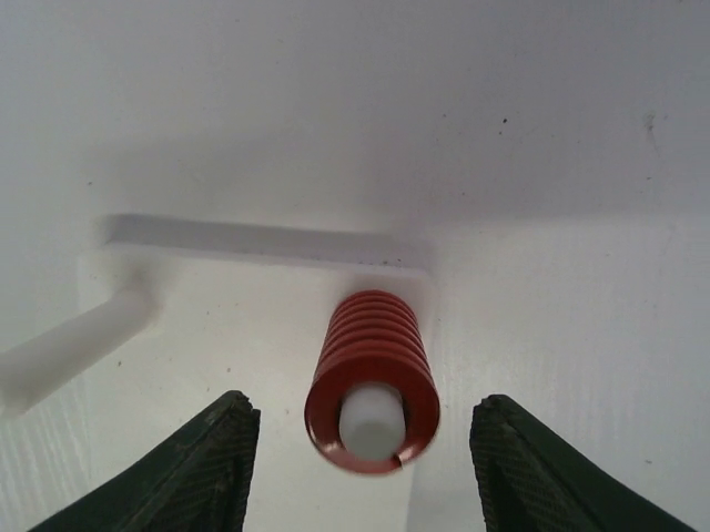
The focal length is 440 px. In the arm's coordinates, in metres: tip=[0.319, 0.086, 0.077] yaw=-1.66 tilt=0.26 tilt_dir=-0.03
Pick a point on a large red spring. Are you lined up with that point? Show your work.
Large red spring: pixel (372, 377)
Spot straight below the gripper: (359, 416)
Offset right in the image ≈ 0.003 m
Offset up in the image ≈ 0.009 m
Image right, in the arm's axes = (cos(yaw), sin(yaw)) = (cos(-1.66), sin(-1.66)) = (-0.089, -0.996)
Image up, in the arm's axes = (-sin(yaw), cos(yaw)) = (0.996, -0.089)
Move = offset right × image right + offset up × image up = 0.003 × (-0.089, -0.996) + 0.009 × (0.996, -0.089) = (0.009, -0.004) m
New position = tip + move = (0.319, 0.086) + (0.009, -0.004) = (0.328, 0.082) m
Length of the move = √(0.009² + (-0.004)²) = 0.010 m
Lined up (within 0.02 m)? 0.010 < 0.02, so yes
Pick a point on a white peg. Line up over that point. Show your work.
White peg: pixel (372, 423)
Spot straight below the gripper: (359, 416)
Offset right in the image ≈ 0.003 m
Offset up in the image ≈ 0.001 m
Image right, in the arm's axes = (cos(yaw), sin(yaw)) = (cos(-1.66), sin(-1.66)) = (-0.089, -0.996)
Image up, in the arm's axes = (-sin(yaw), cos(yaw)) = (0.996, -0.089)
Move = offset right × image right + offset up × image up = 0.003 × (-0.089, -0.996) + 0.001 × (0.996, -0.089) = (0.001, -0.003) m
New position = tip + move = (0.319, 0.086) + (0.001, -0.003) = (0.320, 0.083) m
Length of the move = √(0.001² + (-0.003)²) = 0.003 m
Lined up to begin with (within 0.02 m)? 0.003 < 0.02, so yes
